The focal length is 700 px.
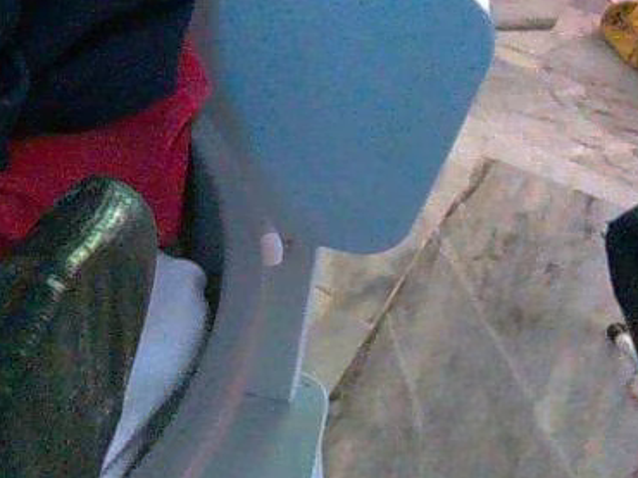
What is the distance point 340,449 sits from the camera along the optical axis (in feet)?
2.893

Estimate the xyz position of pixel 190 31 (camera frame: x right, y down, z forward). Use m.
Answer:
(-0.070, -0.112, 0.373)

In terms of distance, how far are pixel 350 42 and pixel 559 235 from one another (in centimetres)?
87.8

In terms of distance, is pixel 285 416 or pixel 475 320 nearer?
pixel 285 416

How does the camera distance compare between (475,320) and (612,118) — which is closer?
(475,320)

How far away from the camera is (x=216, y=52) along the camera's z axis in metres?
0.379

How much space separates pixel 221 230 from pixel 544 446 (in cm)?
76.4

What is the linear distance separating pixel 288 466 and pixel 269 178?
23.0 centimetres

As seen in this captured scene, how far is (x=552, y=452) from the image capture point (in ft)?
2.982

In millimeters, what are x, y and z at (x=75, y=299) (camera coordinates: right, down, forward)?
(-26, 6, 75)

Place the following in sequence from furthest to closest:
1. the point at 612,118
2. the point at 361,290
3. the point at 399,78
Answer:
1. the point at 612,118
2. the point at 361,290
3. the point at 399,78

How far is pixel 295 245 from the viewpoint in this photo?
0.459 meters

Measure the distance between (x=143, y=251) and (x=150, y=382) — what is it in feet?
0.460

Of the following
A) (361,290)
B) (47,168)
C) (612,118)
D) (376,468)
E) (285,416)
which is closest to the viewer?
(47,168)

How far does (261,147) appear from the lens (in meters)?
0.413

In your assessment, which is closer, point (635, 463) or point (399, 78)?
point (399, 78)

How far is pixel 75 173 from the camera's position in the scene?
286 millimetres

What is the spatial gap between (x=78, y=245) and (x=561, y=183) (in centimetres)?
124.4

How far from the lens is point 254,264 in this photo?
26.4cm

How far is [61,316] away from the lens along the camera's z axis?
72 millimetres

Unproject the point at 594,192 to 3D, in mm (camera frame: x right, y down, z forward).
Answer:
(485, -82, 1224)

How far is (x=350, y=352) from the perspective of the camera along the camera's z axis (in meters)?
0.965

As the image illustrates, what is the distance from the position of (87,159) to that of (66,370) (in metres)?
0.232
